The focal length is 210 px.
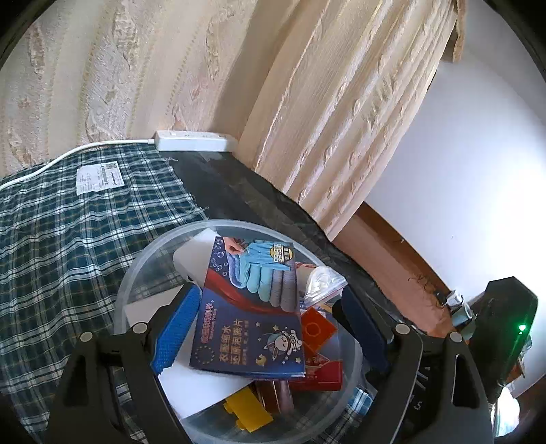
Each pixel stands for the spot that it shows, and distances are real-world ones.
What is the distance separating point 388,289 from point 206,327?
204.5cm

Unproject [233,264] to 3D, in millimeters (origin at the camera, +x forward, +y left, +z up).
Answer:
(141, 25, -24)

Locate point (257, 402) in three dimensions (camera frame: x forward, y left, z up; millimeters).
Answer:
(104, 8, -117)

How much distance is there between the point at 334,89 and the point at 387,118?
701 millimetres

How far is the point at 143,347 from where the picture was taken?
58 millimetres

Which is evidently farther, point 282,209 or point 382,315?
point 282,209

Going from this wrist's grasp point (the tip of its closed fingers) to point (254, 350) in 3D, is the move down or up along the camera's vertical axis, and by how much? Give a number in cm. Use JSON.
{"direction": "down", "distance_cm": 3.1}

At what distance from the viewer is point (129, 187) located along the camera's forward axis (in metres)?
0.245

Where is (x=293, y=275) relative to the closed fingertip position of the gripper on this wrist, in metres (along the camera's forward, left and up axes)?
(0.011, -0.017, 0.002)

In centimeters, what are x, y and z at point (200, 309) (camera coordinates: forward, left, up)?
(11.1, 4.0, -4.7)

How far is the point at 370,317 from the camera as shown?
0.253ft

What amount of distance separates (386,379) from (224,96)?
0.495m

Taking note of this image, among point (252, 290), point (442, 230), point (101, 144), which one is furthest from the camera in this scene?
point (442, 230)

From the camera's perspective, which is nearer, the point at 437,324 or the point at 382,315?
the point at 382,315

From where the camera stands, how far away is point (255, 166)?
430mm

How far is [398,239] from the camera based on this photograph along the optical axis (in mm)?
2257

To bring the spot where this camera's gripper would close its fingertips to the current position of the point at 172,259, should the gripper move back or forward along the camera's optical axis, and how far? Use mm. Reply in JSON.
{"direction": "forward", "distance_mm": 52}

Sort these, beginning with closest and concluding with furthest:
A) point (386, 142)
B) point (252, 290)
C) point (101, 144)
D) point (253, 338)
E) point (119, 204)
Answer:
point (253, 338) < point (252, 290) < point (119, 204) < point (101, 144) < point (386, 142)

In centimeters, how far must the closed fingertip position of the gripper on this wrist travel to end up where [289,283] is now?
1.5

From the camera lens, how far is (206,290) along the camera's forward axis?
0.121m

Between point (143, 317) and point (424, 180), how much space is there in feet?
8.651

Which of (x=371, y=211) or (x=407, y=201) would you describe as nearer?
(x=407, y=201)

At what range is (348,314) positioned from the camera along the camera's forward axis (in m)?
0.096

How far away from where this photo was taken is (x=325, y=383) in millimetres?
136

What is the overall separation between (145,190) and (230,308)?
231 mm

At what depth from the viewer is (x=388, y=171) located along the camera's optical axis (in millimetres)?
2145

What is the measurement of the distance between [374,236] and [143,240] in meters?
2.538
